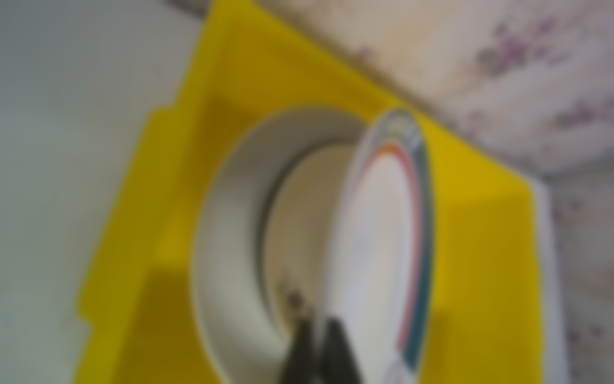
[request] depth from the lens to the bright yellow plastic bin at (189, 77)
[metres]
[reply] About 0.142 meters from the camera.
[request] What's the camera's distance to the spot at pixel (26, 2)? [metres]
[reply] Somewhere near 0.192 meters.
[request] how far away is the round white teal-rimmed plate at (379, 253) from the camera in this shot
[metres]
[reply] I'd say 0.162 meters.
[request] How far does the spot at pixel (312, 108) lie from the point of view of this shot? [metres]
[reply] 0.194 meters.
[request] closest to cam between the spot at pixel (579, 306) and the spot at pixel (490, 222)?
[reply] Should be the spot at pixel (490, 222).
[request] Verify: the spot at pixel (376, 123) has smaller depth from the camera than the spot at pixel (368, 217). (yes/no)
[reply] yes
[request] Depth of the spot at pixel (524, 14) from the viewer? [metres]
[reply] Roughly 0.257 meters.
